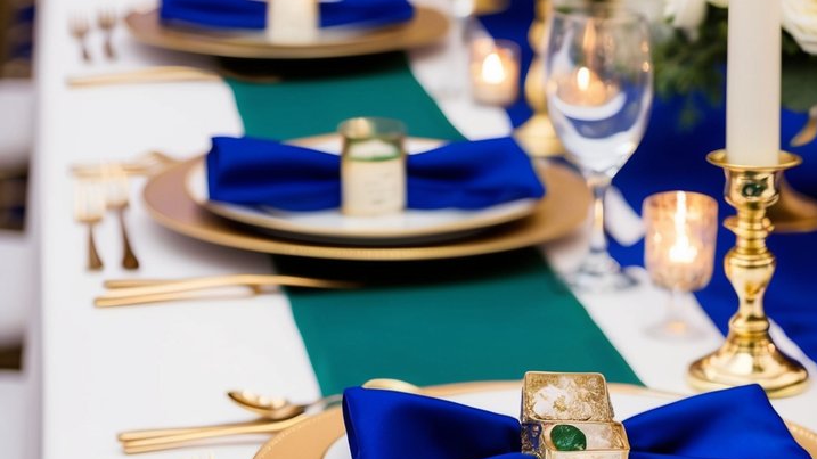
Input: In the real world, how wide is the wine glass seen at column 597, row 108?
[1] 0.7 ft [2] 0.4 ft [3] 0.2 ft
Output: [3]
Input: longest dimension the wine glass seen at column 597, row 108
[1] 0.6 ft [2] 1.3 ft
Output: [1]
